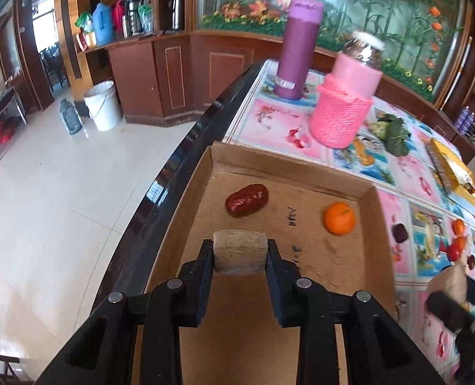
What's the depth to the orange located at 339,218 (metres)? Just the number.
0.182

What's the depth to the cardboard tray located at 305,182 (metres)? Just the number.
0.225

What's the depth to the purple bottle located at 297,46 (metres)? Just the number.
0.278

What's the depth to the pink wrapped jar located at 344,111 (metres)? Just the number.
0.228

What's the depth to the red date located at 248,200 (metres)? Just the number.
0.191

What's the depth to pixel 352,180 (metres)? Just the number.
0.205

